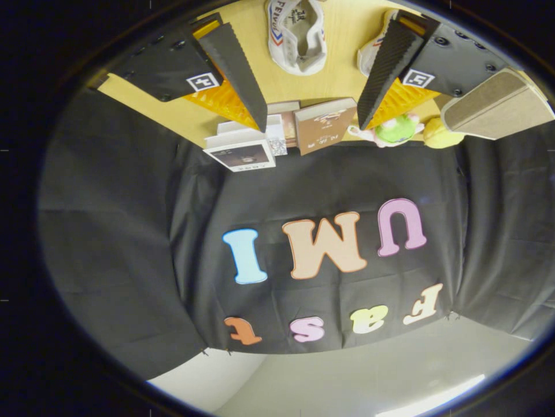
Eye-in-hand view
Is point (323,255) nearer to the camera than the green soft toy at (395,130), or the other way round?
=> The green soft toy at (395,130)
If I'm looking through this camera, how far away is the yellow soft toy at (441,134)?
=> ~16.3 inches
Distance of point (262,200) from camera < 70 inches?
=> Yes
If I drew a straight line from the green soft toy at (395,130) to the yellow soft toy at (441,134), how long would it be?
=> ~8.3 inches
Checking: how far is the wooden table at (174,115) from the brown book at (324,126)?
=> ~17.3 inches
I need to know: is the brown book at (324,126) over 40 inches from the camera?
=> No
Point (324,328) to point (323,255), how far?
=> ~20.9 inches
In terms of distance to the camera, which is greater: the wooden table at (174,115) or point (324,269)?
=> Point (324,269)
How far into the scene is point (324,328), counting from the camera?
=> ~33.3 inches
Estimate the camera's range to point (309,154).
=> ~34.4 inches
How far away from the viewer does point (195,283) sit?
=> ~32.6 inches
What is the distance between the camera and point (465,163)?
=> ~25.8 inches
